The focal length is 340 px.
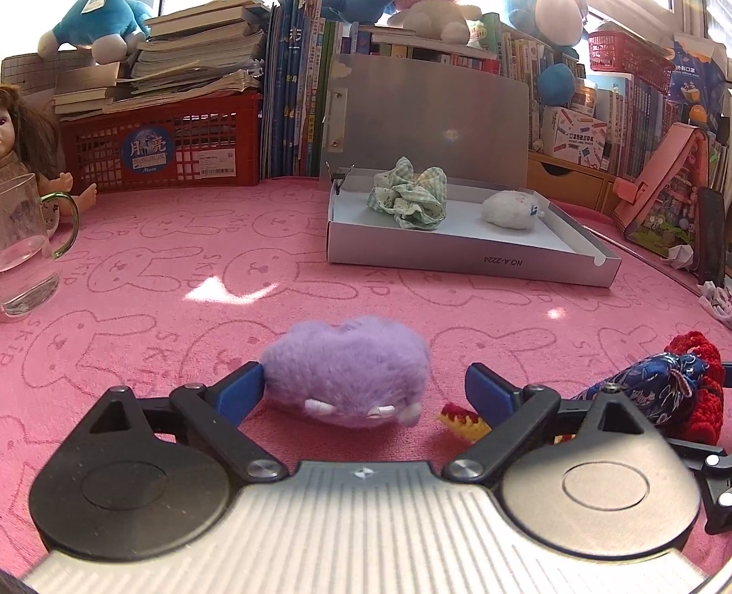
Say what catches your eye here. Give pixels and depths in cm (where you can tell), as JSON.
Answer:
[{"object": "red basket", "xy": [160, 145], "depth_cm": 42.5}, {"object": "glass mug", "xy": [23, 246]}, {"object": "purple plush", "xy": [346, 374], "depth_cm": 12.5}]

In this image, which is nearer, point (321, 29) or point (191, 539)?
point (191, 539)

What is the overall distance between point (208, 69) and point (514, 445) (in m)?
0.49

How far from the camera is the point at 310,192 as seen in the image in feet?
1.48

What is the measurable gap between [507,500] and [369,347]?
0.287 feet

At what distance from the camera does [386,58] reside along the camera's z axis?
0.43 meters

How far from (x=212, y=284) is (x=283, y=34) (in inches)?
15.05

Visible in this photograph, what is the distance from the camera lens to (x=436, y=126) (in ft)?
1.50

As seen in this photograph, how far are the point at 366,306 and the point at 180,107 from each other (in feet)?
1.37

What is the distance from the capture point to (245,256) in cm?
27.9

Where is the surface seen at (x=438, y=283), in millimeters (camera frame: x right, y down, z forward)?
(57, -3, 266)

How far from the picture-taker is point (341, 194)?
1.406ft

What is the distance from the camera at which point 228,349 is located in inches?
7.22

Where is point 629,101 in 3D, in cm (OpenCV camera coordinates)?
(52.2, -36.8, 44.7)

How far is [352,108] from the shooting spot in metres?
0.44

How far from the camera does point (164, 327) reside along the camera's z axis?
0.19 metres

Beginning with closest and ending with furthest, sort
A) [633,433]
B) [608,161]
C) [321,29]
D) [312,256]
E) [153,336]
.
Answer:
[633,433] < [153,336] < [312,256] < [321,29] < [608,161]

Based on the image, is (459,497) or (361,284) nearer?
(459,497)
